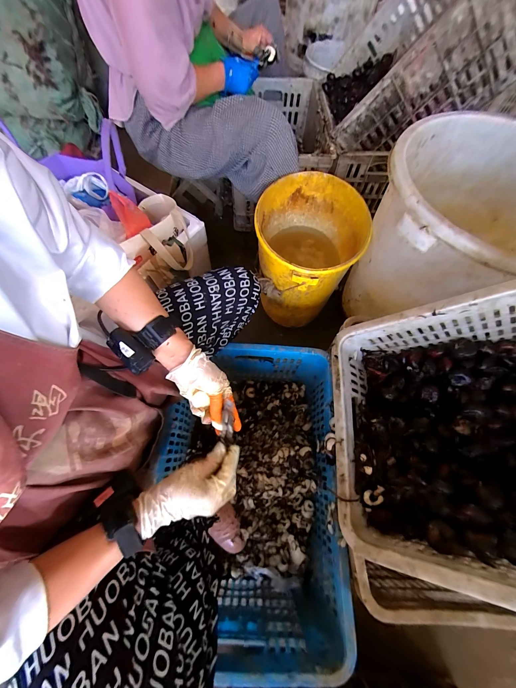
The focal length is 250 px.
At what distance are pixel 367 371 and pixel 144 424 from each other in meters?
0.45

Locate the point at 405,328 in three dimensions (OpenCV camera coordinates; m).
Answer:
(0.255, -0.027, 0.434)

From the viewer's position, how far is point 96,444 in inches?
13.26

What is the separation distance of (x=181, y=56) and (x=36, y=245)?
30.03 inches

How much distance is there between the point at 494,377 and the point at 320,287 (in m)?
0.39

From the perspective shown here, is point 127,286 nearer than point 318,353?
Yes

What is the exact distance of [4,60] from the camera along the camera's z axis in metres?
0.95

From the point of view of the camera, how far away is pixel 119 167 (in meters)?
0.75

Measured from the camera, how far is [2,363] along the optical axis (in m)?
0.21

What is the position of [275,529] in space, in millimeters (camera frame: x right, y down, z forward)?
(42, 434, 587)

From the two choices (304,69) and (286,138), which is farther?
(304,69)

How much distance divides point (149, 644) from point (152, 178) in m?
1.44

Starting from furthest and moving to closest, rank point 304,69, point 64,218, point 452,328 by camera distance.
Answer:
point 304,69
point 452,328
point 64,218

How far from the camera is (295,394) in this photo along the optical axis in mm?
716

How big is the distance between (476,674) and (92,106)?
2207 millimetres

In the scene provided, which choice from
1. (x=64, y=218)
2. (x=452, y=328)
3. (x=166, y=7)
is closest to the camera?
(x=64, y=218)

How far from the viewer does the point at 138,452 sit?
0.39 metres

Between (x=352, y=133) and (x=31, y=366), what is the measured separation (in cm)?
96.2

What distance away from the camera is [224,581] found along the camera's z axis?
1.901 feet

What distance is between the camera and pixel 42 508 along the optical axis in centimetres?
30.0

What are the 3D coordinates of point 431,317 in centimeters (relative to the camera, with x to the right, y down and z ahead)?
(27.2, -4.2, 39.5)

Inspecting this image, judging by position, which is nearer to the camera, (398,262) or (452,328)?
(452,328)

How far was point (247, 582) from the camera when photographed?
586mm
